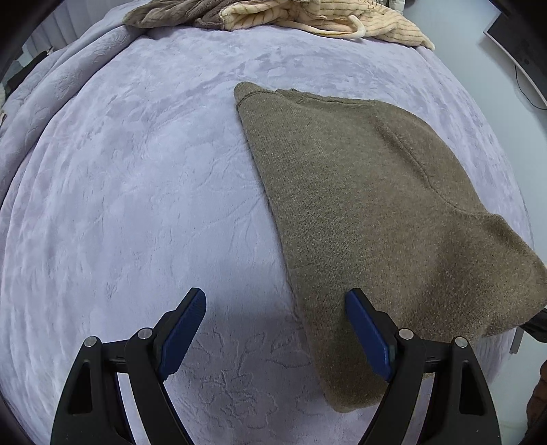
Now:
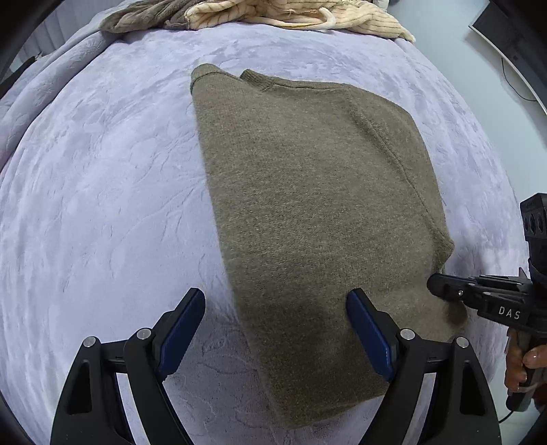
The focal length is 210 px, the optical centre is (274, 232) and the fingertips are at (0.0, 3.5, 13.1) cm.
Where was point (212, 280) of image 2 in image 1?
[283, 285]
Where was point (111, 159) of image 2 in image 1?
[162, 161]
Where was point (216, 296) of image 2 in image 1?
[286, 299]
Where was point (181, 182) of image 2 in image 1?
[246, 191]
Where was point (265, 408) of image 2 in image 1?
[323, 396]
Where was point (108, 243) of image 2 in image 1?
[168, 248]
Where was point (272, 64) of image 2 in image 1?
[318, 76]
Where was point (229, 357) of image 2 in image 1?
[296, 353]
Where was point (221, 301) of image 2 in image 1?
[290, 303]
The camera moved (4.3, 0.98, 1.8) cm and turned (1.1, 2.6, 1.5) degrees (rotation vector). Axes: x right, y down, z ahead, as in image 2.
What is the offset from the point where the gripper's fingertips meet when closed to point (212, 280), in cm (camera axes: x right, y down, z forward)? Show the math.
In image 1: (283, 285)
Lens distortion: small
With the camera's turn undone = (283, 285) rotated by (-1.1, -2.6, -1.5) degrees = (275, 289)
Parallax in x = 275 - 212 = 63 px
Pixels from centre = 275 - 274 = 1 px
Depth = (focal length × move right - pixels from centre × move ahead) / parallax = (210 × 4.3 - 1 × 1.8) / 63 = (903 - 1.8) / 63 = 901.2 / 63 = 14.3 cm
Right of the camera ≈ -4.4 cm
Down from the camera ≈ 3.4 cm
From the fingertips = (right, down, depth) - fingertips = (-4.4, 3.4, 14.3) - (0.0, 3.5, 13.1) = (-4.4, -0.1, 1.2) cm
Between the fingers? maybe
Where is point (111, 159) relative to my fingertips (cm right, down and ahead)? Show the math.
In image 1: (162, 161)
Lens distortion: too large to triangulate
Depth by eye ≈ 14.9 cm
Right of the camera ≈ -15.8 cm
Down from the camera ≈ -7.1 cm
From the fingertips = (right, down, depth) - fingertips = (-15.8, -7.1, 14.9) - (0.0, 3.5, 13.1) = (-15.8, -10.6, 1.8) cm
Between the fingers? no
